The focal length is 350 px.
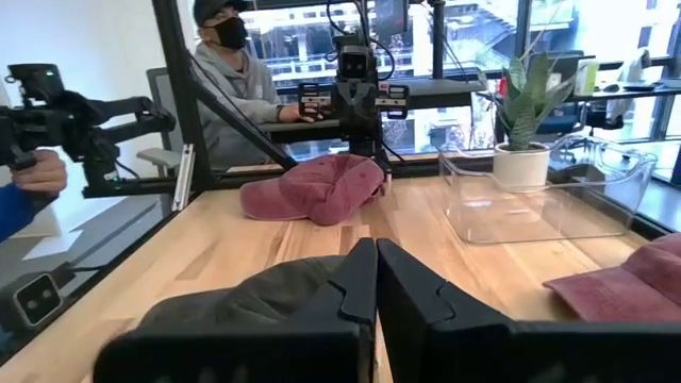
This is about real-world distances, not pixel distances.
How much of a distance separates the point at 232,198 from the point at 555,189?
569mm

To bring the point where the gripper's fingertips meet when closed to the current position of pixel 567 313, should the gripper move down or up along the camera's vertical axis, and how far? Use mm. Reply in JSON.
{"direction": "down", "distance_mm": 100}

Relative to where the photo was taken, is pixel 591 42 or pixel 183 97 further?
pixel 591 42

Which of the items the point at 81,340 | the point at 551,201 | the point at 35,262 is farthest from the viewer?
the point at 35,262

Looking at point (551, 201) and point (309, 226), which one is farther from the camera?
point (309, 226)

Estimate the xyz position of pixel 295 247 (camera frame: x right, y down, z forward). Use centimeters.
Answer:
(-7.4, 7.8, 49.6)

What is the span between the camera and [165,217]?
0.636 meters

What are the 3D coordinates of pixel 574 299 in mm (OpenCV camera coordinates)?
(198, 93, 297)

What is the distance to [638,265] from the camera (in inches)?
12.72

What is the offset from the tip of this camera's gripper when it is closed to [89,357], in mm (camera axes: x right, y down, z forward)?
(-258, 141, 219)

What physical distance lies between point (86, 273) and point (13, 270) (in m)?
2.478

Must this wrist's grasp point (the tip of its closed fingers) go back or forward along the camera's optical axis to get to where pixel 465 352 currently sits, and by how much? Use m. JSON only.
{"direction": "back", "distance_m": 0.064}

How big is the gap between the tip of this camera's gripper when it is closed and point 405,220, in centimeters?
44.8

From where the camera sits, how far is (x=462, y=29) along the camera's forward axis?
341.8 cm

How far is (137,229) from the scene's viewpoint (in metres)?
0.600

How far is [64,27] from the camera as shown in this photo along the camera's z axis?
7.733ft

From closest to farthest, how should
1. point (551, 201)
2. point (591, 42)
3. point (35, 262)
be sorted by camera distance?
1. point (551, 201)
2. point (35, 262)
3. point (591, 42)

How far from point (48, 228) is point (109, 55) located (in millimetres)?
1415

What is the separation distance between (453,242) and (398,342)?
1.386 feet

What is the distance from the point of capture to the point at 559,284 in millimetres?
327

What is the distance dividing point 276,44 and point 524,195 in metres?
3.118

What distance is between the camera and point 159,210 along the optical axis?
0.674m

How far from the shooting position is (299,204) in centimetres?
58.2

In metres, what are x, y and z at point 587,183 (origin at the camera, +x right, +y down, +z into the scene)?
(0.311, -0.012, 0.440)

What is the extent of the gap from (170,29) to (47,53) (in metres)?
2.393

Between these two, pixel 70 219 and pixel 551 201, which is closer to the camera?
pixel 551 201

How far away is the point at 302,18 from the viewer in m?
3.053
